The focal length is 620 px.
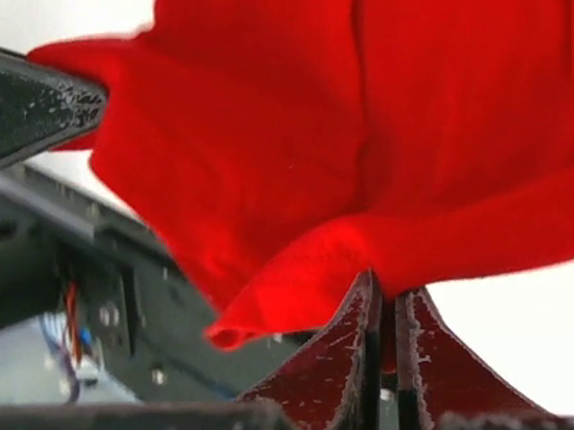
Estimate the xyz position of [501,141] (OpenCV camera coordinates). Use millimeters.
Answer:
(70, -24, 195)

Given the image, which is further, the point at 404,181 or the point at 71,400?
the point at 71,400

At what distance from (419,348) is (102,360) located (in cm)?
42.2

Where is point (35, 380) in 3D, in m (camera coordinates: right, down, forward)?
(-0.218, 0.147, 0.607)

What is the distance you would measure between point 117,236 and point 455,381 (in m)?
0.368

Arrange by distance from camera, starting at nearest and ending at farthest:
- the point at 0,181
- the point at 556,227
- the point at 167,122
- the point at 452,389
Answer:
the point at 452,389 < the point at 556,227 < the point at 167,122 < the point at 0,181

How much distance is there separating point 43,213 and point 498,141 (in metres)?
0.380

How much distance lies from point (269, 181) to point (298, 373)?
14.8 cm

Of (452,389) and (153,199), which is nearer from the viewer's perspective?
(452,389)

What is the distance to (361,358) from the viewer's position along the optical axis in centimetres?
9.2

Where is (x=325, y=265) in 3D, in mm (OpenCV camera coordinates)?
(11, 14, 170)

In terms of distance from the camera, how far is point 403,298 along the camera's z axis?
120mm

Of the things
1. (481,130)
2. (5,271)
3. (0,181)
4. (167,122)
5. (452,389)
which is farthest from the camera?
(0,181)

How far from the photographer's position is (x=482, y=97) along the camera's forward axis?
0.199 meters

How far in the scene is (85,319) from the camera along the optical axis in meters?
0.477

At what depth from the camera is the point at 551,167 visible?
0.595 feet

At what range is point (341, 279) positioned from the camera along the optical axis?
0.166 meters

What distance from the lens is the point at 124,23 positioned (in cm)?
35.6

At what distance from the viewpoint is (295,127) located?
0.243 meters

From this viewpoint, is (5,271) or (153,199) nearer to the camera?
(153,199)

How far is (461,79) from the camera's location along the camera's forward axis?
205mm

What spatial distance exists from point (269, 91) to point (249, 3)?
1.79 inches

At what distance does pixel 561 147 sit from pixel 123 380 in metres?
0.373
